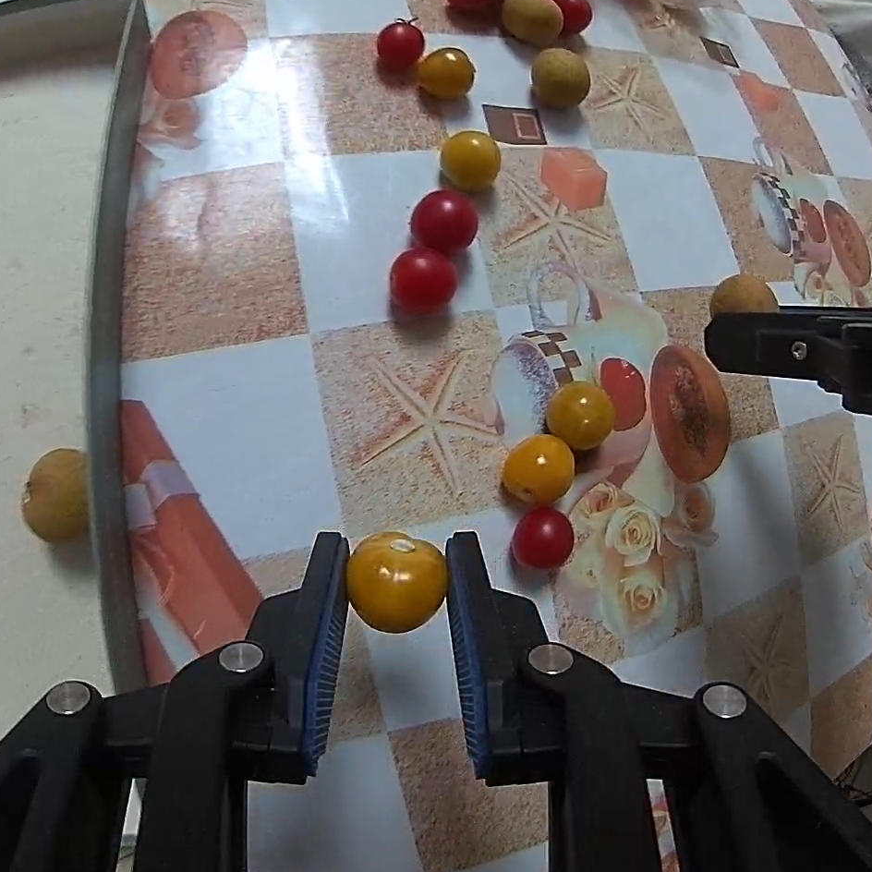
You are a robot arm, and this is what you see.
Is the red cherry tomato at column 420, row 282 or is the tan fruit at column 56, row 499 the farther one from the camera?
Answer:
the red cherry tomato
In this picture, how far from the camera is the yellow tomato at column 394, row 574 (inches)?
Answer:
4 inches
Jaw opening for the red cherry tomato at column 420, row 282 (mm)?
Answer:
21 millimeters
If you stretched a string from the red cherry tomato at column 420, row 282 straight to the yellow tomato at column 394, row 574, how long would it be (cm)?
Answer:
9 centimeters
